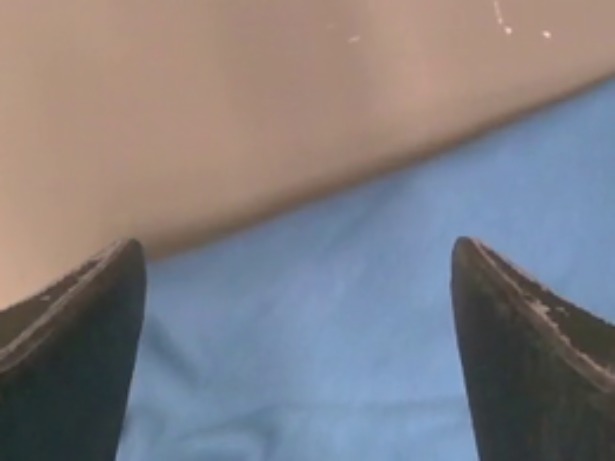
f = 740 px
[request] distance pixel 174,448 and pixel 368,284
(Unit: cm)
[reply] 9.5 cm
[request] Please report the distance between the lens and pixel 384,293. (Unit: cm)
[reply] 25.3 cm
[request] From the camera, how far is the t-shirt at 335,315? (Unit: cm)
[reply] 25.8 cm
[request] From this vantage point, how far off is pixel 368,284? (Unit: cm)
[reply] 25.4 cm
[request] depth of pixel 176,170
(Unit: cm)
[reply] 25.8 cm
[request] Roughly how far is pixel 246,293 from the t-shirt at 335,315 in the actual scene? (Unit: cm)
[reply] 3.2 cm
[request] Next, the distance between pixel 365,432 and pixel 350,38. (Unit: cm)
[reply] 13.7 cm
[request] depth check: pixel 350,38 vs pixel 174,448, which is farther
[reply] pixel 174,448
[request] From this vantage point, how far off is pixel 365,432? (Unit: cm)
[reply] 26.4 cm
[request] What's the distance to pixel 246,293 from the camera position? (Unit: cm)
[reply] 26.1 cm
